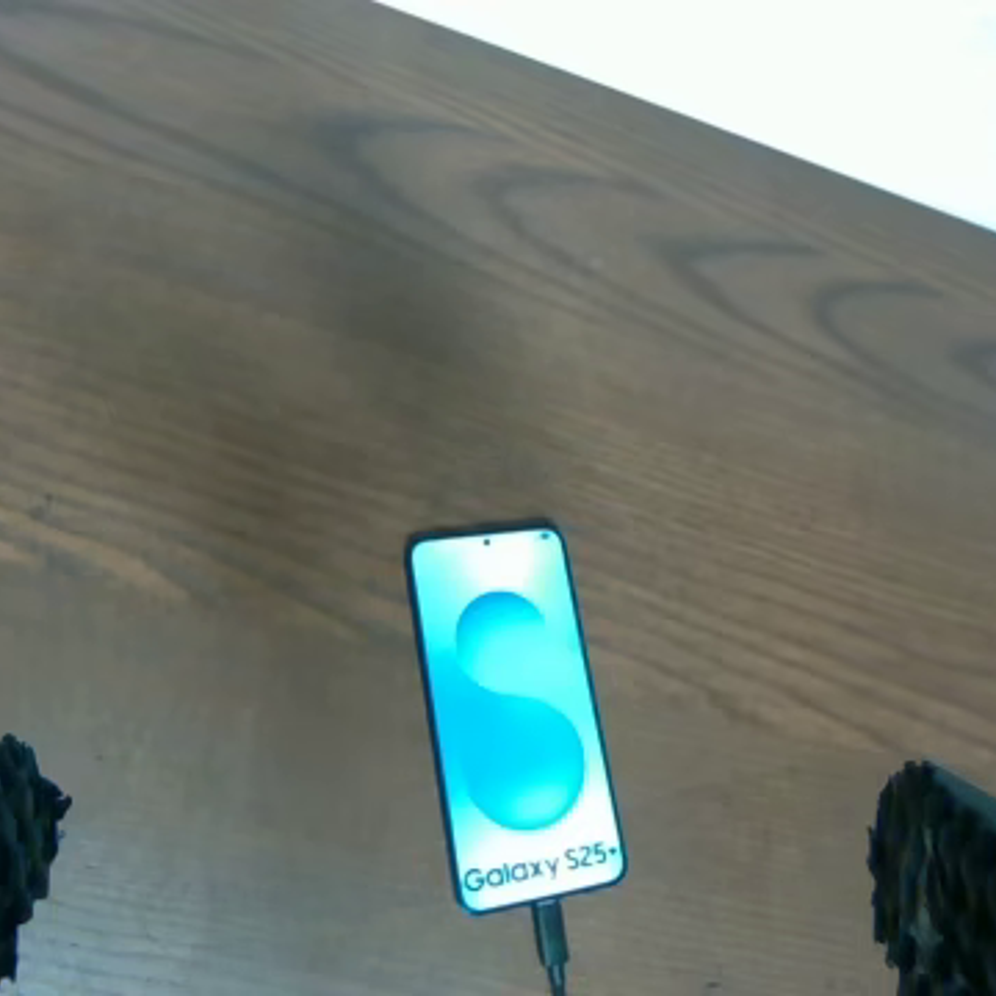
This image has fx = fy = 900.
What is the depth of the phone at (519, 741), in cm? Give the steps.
Actual span ≈ 15.9 cm
Opposite edges: (486, 525), (543, 897)
Span in pixels = sqrt((543 - 486)^2 + (897 - 525)^2) = 376 px
Depth = focal length * actual span / span in pixels = 900 * 15.9 / 376 = 38.1 cm
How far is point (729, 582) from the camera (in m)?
0.445
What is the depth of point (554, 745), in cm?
38.9
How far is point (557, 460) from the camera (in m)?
0.440
